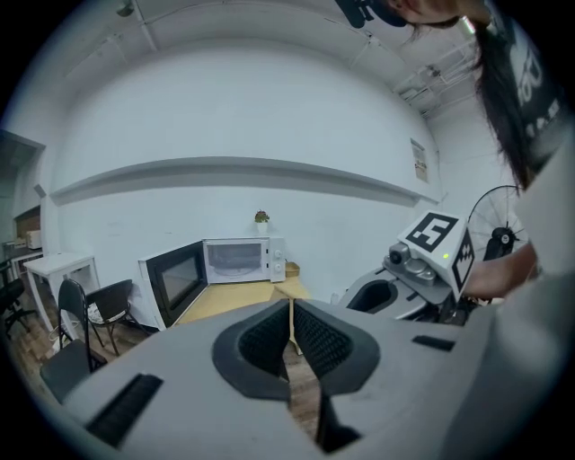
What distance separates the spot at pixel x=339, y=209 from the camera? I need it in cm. 118.3cm
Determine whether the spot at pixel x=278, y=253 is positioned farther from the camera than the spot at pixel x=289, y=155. no
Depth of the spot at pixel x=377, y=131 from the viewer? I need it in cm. 108.1cm
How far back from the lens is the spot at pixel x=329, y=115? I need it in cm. 94.4cm
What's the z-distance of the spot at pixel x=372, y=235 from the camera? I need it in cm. 130.2cm
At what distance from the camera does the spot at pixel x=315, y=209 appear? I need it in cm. 112.6cm
